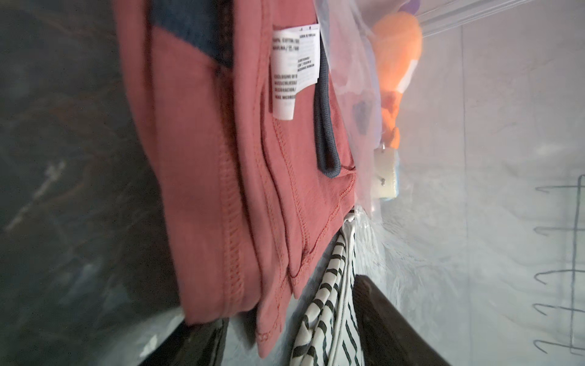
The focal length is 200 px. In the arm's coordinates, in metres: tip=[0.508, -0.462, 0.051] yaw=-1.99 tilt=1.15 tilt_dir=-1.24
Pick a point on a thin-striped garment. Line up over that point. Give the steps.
Thin-striped garment: pixel (329, 304)
Where the gripper would land: (292, 294)
Error right in the image ≈ 0.087 m
Error up in the image ≈ -0.031 m
Image right, in the arm's axes = (cos(yaw), sin(yaw)) = (cos(-1.99), sin(-1.99)) = (-0.407, -0.913)
Image up, in the arm's axes = (-sin(yaw), cos(yaw)) = (0.913, -0.407)
Move = error right · image right + error up · image up = 0.087 · (-0.407, -0.913) + (-0.031) · (0.913, -0.407) = (-0.064, -0.067) m
New position = tip + move = (0.508, -0.462) + (-0.064, -0.067) = (0.444, -0.529) m
Length of the move = √((-0.064)² + (-0.067)²) = 0.093 m
Lined up to begin with (within 0.02 m)? 0.093 ≥ 0.02, so no
